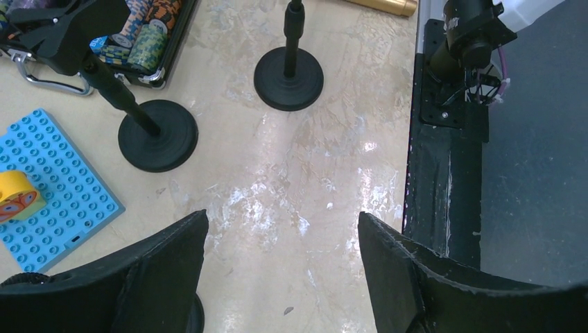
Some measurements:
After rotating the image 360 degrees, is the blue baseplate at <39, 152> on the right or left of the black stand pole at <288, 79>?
left
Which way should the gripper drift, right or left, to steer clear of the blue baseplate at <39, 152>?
right
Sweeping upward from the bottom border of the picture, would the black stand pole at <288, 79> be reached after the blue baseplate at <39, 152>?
yes
